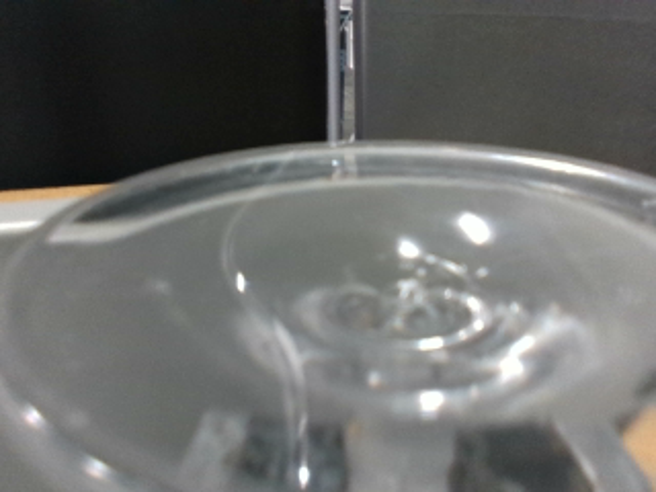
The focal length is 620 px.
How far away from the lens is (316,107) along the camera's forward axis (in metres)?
0.747

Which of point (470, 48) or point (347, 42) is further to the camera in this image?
point (347, 42)

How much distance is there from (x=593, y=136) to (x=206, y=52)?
1.524ft

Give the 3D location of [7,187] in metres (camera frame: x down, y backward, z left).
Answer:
(-0.062, -0.679, 0.357)

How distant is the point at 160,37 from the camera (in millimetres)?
673

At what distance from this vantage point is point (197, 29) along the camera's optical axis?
681mm

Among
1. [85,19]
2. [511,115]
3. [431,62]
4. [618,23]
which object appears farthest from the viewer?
[85,19]

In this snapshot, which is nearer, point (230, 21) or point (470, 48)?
point (470, 48)

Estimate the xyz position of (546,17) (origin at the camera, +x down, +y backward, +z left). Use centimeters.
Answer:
(-14.0, -38.9, -12.8)

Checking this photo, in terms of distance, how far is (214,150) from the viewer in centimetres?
72.9

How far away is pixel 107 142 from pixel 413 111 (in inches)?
13.46

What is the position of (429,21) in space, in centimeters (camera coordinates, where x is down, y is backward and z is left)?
(-18.9, -53.4, -7.7)

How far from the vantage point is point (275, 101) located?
0.730 meters

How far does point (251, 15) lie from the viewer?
27.28 inches

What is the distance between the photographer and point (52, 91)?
662mm

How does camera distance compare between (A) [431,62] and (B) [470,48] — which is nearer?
(B) [470,48]

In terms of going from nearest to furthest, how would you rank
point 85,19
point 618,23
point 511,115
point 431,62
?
point 618,23 < point 511,115 < point 431,62 < point 85,19

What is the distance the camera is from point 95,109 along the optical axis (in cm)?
68.0

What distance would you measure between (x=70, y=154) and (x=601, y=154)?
0.554 m

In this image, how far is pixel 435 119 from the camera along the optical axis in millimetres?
545

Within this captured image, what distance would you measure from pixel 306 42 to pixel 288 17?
0.109 feet

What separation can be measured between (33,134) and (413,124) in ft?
1.321

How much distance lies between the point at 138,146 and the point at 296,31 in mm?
220
